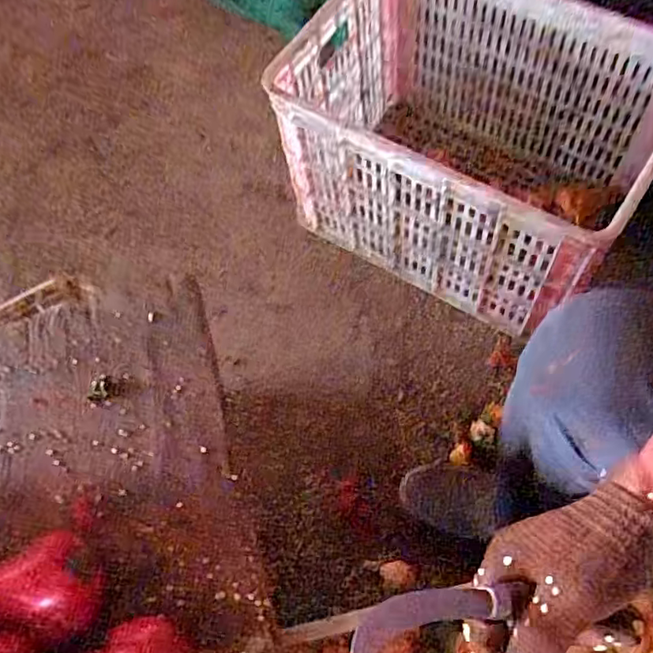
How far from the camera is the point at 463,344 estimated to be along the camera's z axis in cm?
97.1

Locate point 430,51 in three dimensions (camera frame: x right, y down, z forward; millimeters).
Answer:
(199, -508, 1150)

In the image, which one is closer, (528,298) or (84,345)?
(84,345)

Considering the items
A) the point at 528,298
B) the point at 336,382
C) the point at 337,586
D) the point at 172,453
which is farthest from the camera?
the point at 336,382

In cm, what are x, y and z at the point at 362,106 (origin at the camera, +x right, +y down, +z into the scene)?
(7.3, -41.7, 117.4)

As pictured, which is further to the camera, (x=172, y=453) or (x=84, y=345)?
(x=84, y=345)

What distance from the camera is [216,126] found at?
48.00 inches

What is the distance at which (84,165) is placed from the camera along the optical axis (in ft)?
4.018

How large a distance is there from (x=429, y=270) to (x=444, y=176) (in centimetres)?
22.7

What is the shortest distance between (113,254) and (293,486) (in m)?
0.597

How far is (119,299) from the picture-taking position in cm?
62.0

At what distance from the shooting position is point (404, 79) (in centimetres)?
119.5

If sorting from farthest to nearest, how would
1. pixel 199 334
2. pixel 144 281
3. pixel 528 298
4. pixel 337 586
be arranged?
pixel 144 281 > pixel 528 298 > pixel 337 586 > pixel 199 334

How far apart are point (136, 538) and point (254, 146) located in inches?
37.37

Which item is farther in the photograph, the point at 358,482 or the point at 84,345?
the point at 358,482

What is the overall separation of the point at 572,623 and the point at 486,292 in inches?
26.73

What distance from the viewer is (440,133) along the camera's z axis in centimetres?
124.5

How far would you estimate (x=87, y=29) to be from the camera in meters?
1.420

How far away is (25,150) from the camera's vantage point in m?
1.284

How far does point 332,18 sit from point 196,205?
0.418 metres

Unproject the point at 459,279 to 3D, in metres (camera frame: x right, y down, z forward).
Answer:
(0.218, -0.073, 0.939)

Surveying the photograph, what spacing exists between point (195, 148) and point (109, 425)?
840mm

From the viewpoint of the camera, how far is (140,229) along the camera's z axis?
1.186 m
